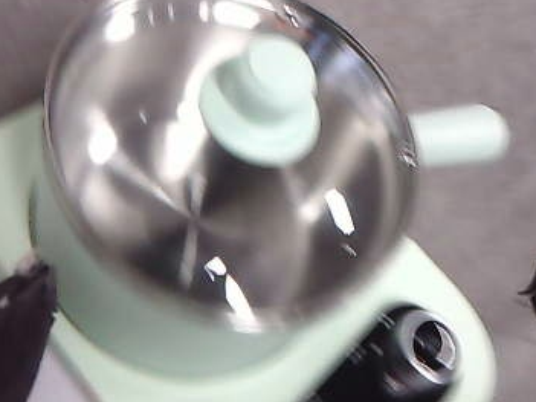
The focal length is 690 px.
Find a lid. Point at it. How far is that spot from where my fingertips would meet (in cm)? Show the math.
Where the fingertips would meet: pixel (302, 280), depth ≈ 12.3 cm
Lid: pixel (232, 147), depth ≈ 25.9 cm
Forward = object depth − fingertip depth = 25.9 − 12.3 = 13.6 cm
Right of the fingertips ≈ -2.5 cm
Down from the fingertips ≈ -1.7 cm
Distance = √(forward² + right² + down²) = √(13.6² + (-2.5)² + (-1.7)²) = 13.9 cm
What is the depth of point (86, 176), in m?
0.250
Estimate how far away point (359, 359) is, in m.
0.338
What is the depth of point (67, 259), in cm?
26.0
